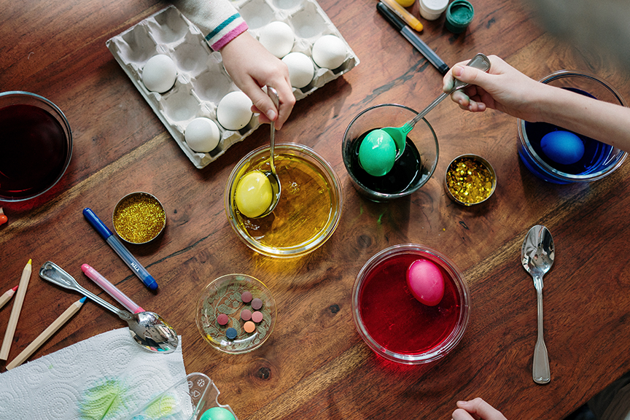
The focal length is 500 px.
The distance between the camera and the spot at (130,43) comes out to 0.620 m.
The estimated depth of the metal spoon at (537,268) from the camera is 0.607 m.
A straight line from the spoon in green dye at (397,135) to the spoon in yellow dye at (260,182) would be 0.169 m long.
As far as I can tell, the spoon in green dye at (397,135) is 0.587 m from the camera.
